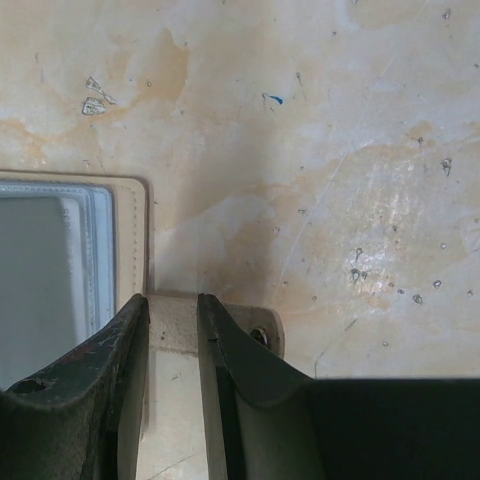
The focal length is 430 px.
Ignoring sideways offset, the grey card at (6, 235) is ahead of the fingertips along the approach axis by 20 mm.
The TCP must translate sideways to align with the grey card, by 59 mm to the left.
